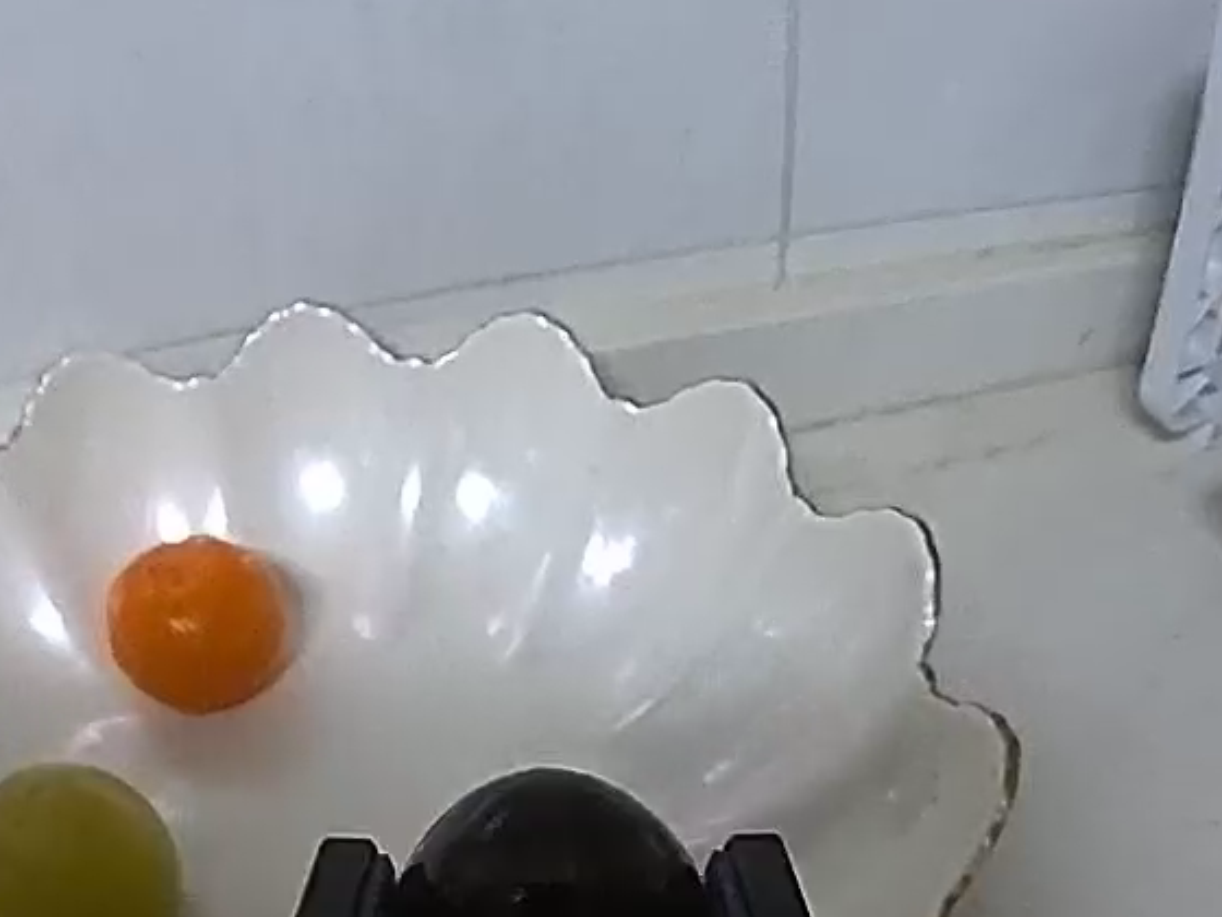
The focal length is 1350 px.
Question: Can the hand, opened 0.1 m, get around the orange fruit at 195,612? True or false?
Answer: True.

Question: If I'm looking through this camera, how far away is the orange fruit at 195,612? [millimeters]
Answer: About 324 mm.

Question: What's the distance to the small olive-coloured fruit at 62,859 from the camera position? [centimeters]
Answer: About 25.5 cm.

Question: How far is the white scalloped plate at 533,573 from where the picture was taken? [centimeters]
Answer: About 34.9 cm.

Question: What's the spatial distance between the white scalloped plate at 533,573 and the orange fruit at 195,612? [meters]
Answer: About 0.087 m.

